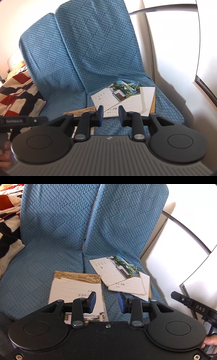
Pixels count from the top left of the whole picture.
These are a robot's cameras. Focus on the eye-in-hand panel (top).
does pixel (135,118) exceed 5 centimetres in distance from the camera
Yes
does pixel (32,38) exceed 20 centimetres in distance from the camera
Yes
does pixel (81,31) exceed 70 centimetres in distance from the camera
No
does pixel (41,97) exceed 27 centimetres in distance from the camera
Yes
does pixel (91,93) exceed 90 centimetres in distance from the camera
No
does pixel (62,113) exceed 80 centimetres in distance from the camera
No
